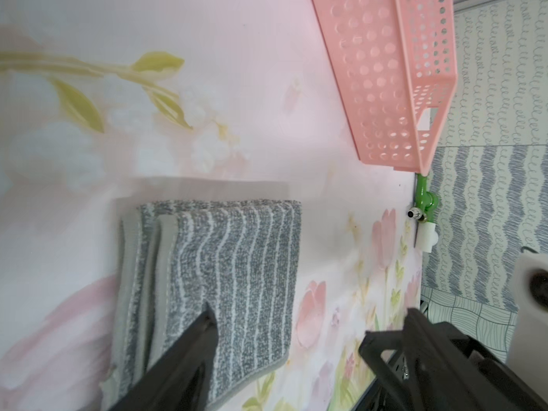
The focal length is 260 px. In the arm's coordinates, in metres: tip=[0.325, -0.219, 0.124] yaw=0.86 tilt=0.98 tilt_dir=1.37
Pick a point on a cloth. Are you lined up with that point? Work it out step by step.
Cloth: at (224, 264)
Where the gripper would land if lowered straight down: (188, 265)
Error right in the image ≈ 0.026 m
Error up in the image ≈ -0.008 m
Image right, in the arm's axes = (cos(yaw), sin(yaw)) = (cos(0.86), sin(0.86)) = (0.652, 0.758)
Image up, in the arm's axes = (-sin(yaw), cos(yaw)) = (-0.758, 0.652)
Move = error right × image right + error up × image up = 0.026 × (0.652, 0.758) + (-0.008) × (-0.758, 0.652) = (0.023, 0.014) m
Target = tip + move = (0.325, -0.219) + (0.023, 0.014) = (0.348, -0.205) m
Length of the move = √(0.023² + 0.014²) = 0.027 m
Lined up (within 0.02 m)? 0.027 ≥ 0.02, so no
